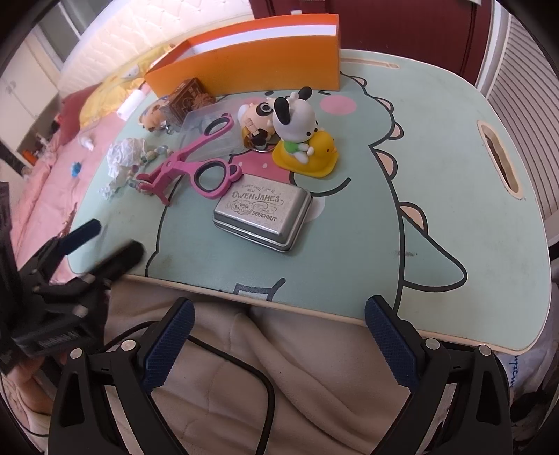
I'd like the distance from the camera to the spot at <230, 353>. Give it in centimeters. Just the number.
12.2
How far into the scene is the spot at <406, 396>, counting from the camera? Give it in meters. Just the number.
0.086
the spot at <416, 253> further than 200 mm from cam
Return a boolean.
False
